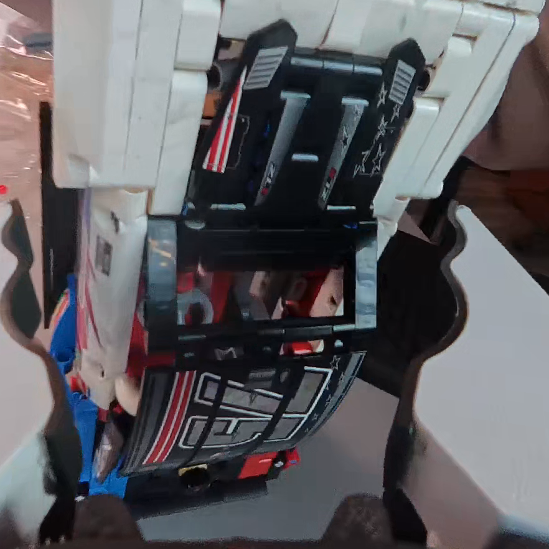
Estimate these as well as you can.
1. Say the depth of the spot at 93,170.
Options: 34 millimetres | 19 millimetres | 61 millimetres | 108 millimetres
108 millimetres
2. Say the depth of the spot at 162,126.
Options: 50 millimetres | 105 millimetres
105 millimetres
3. Say the depth of the spot at 495,118.
Options: 290 millimetres | 626 millimetres | 426 millimetres | 921 millimetres
426 millimetres
